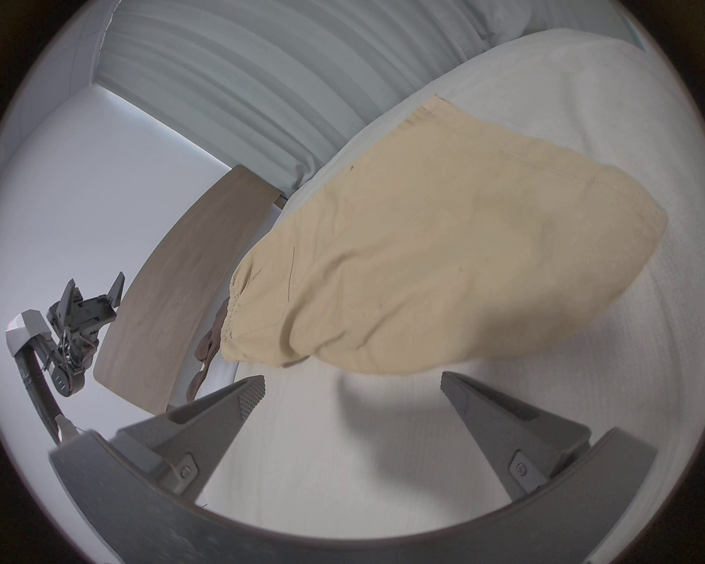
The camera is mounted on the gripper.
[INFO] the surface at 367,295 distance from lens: 0.112 m
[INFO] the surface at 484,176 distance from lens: 0.101 m
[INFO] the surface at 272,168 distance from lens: 1.085 m
